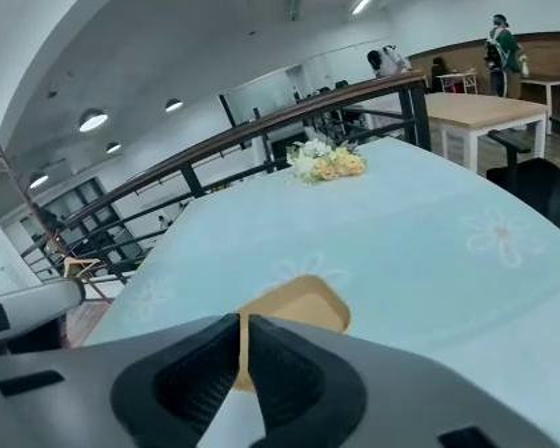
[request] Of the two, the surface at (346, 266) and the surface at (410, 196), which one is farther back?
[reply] The surface at (410, 196).
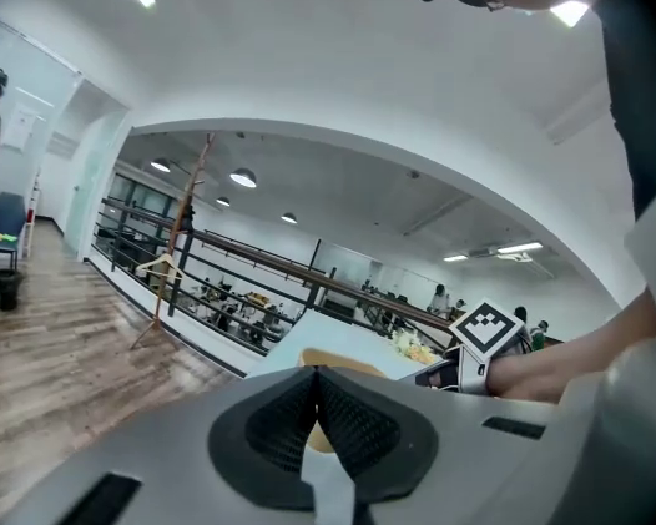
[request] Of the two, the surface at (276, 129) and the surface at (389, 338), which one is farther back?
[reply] The surface at (276, 129).
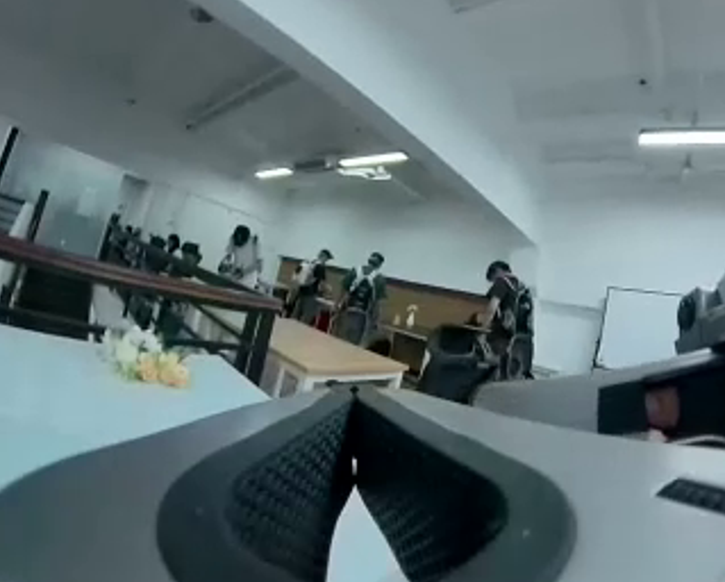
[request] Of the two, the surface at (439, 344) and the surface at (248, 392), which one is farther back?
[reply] The surface at (439, 344).
